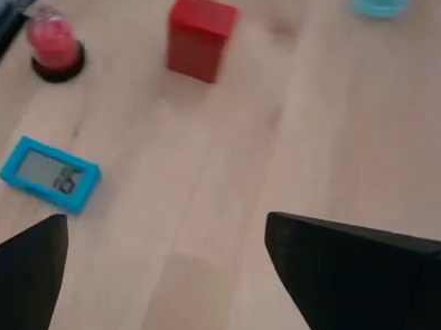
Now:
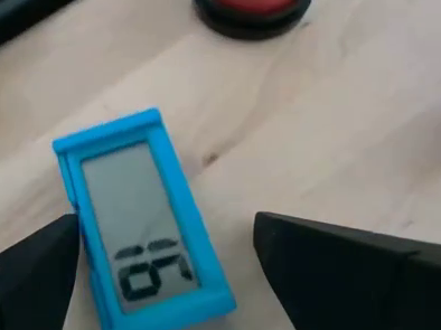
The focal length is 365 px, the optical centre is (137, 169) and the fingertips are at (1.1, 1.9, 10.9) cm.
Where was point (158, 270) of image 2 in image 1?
[70, 179]
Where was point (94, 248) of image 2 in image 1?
[42, 189]
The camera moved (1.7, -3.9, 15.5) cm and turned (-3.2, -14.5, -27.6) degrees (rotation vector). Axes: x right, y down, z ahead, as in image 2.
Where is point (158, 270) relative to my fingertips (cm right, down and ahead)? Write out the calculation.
Same point in image 1: (70, 179)
Lens distortion: small
With the camera's turn undone = (70, 179) rotated by (3.2, 14.5, 27.6) degrees = (167, 149)
Disparity in y = 149 - 270 = -121 px
Pixels from centre = 149 - 169 = -20 px
Depth = (focal length · move down - pixels from centre · move ahead) / disparity = (365 · (-3.9) - (-20) · 15.5) / (-121) = (-1423.5 - (-310)) / (-121) = -1113.5 / (-121) = 9.2 cm
Right of the camera = (x - centre x) · depth / focal length = (158 - 137) · 9.2 / 365 = 0.5 cm
Down from the camera = (y - centre y) · depth / focal length = (270 - 169) · 9.2 / 365 = 2.5 cm
Offset = (right, down, depth) - fingertips = (0.5, 2.5, 9.2) - (1.1, 1.9, 10.9) = (-0.6, 0.6, -1.7) cm
Between the fingers? yes
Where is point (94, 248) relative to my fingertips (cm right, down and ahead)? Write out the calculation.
Same point in image 1: (42, 189)
Lens distortion: small
With the camera's turn undone = (42, 189) rotated by (3.2, 14.5, 27.6) degrees = (139, 146)
Disparity in y = 146 - 248 = -102 px
Pixels from centre = 146 - 169 = -23 px
Depth = (focal length · move down - pixels from centre · move ahead) / disparity = (365 · (-3.9) - (-23) · 15.5) / (-102) = (-1423.5 - (-356.5)) / (-102) = -1067 / (-102) = 10.5 cm
Right of the camera = (x - centre x) · depth / focal length = (94 - 137) · 10.5 / 365 = -1.2 cm
Down from the camera = (y - centre y) · depth / focal length = (248 - 169) · 10.5 / 365 = 2.3 cm
Offset = (right, down, depth) - fingertips = (-1.2, 2.3, 10.5) - (1.1, 1.9, 10.9) = (-2.3, 0.4, -0.4) cm
Between the fingers? maybe
